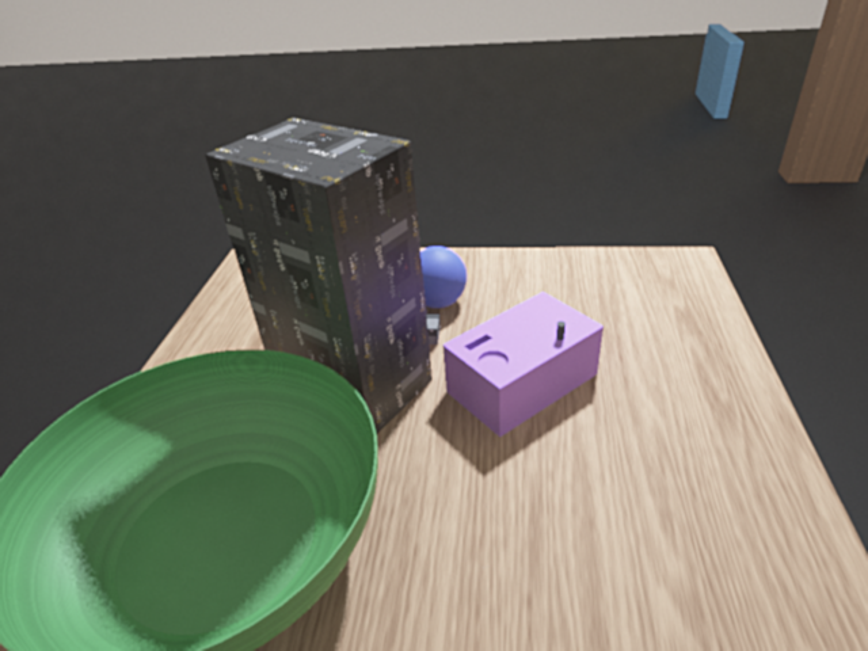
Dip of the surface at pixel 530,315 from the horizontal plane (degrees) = 0
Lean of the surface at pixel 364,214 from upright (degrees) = 0
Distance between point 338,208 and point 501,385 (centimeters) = 16.3
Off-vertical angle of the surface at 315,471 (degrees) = 58
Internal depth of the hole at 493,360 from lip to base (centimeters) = 0.3
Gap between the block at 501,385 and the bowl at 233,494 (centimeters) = 8.7
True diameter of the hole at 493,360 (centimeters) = 2.2
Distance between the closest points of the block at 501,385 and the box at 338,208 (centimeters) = 1.6
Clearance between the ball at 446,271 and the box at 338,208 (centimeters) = 6.5
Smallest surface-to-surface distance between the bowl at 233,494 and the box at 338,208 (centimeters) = 1.1
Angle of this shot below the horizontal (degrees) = 37
